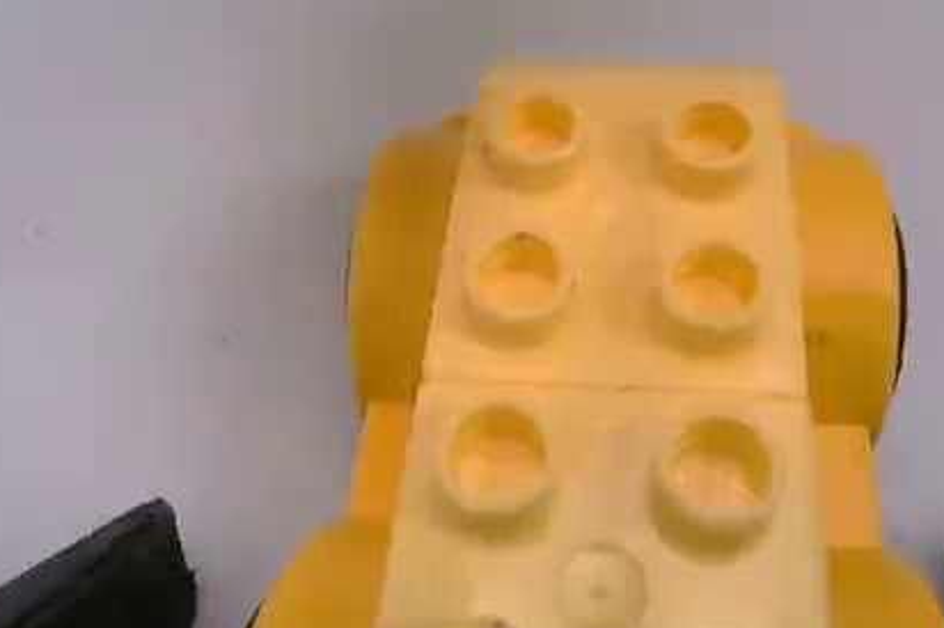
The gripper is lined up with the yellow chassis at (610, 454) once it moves 0.2 cm right and 2.7 cm up.
